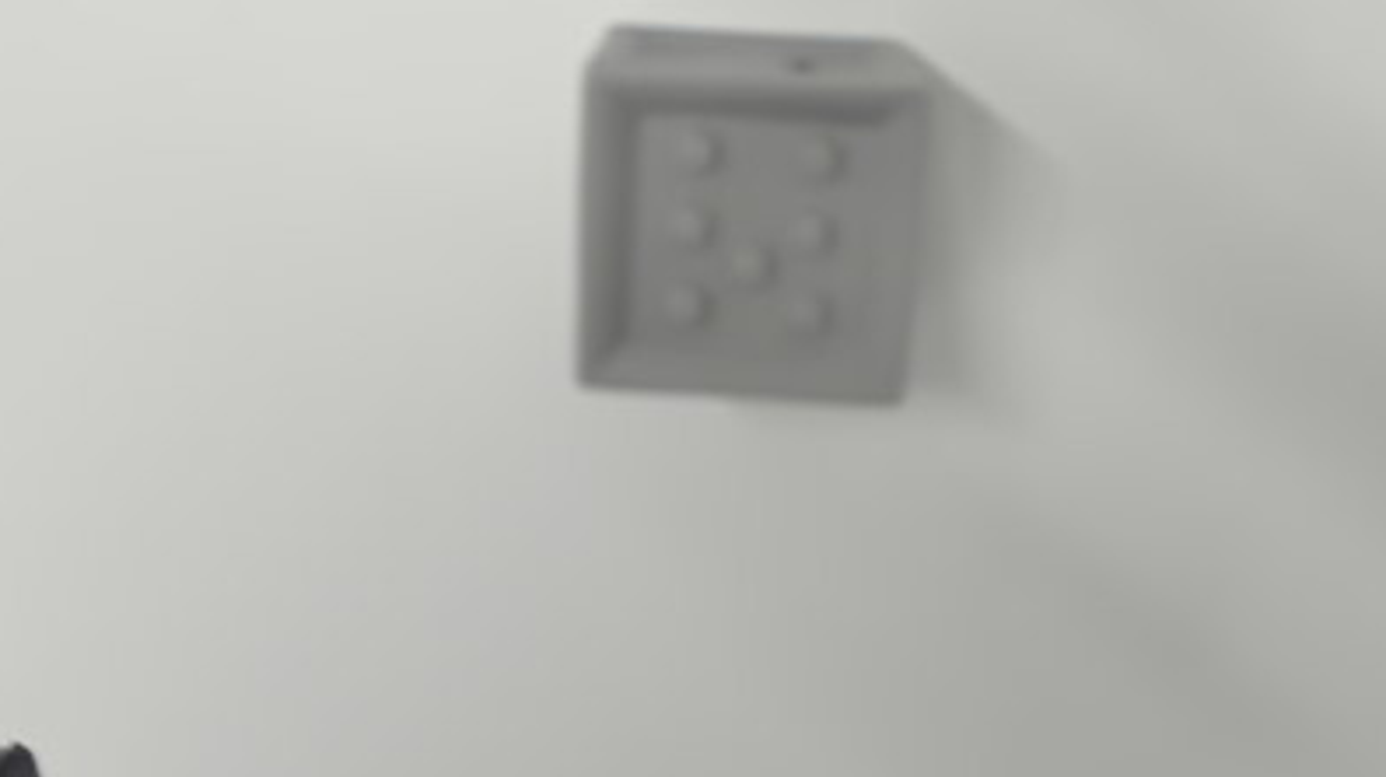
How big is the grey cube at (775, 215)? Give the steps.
Actual size: about 5.3 cm
Edge pixels: (582, 205), (918, 224)
Apparent size = sqrt((918 - 582)^2 + (224 - 205)^2) = 337 px
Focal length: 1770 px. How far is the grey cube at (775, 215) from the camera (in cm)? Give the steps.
Distance from the camera = focal length * actual size / apparent size = 1770 * 5.3 / 337 = 27.8 cm
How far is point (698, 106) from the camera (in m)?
0.277
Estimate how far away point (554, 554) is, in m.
0.350
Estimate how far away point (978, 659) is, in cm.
35.7
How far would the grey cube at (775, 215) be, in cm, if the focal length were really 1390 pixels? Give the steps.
Distance from the camera = focal length * actual size / apparent size = 1390 * 5.3 / 337 = 21.9 cm
